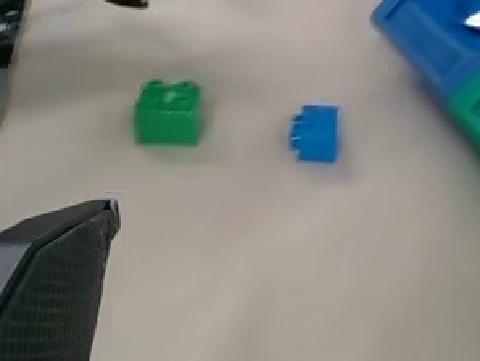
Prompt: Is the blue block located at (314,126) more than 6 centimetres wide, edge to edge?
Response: no

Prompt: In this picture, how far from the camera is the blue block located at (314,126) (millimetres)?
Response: 310 millimetres

